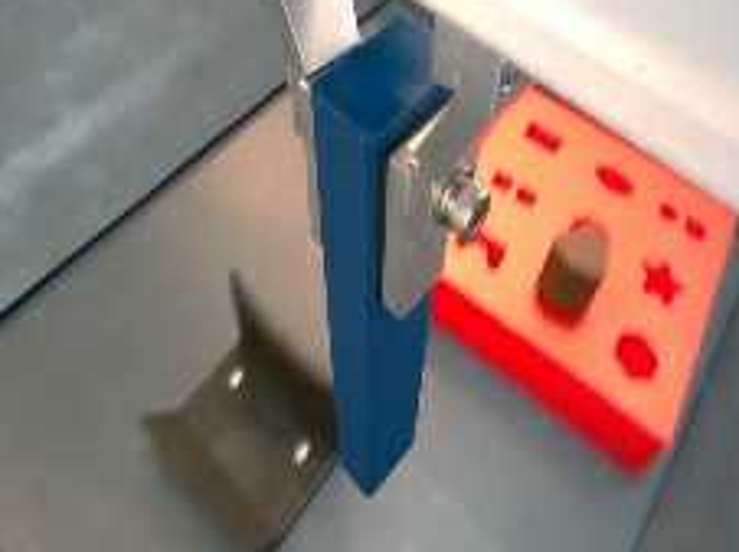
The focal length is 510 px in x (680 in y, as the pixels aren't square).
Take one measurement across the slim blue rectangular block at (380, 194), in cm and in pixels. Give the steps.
True size ≈ 15.2 cm
Edge pixels: (380, 34), (380, 481)
Size in pixels = 481 − 34 = 447 px
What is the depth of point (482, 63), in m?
0.093
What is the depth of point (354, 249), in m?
0.139
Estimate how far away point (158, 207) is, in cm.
51.9
